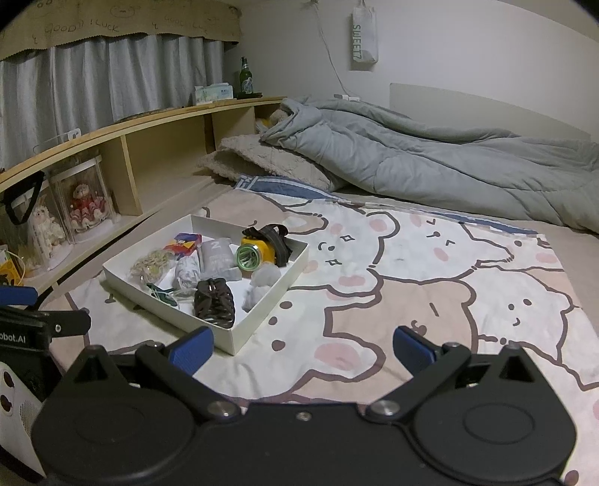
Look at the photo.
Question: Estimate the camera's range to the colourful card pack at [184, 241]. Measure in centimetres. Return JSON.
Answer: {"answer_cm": 58.9}

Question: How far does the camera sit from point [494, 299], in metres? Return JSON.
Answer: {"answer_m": 0.429}

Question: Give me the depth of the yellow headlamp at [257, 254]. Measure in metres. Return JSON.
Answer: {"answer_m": 0.504}

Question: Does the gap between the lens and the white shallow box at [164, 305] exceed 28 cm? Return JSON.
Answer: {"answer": true}

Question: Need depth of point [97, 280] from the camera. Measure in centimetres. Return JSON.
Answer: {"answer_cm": 46.3}

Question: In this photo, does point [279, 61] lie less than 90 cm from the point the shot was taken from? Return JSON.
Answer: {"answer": false}

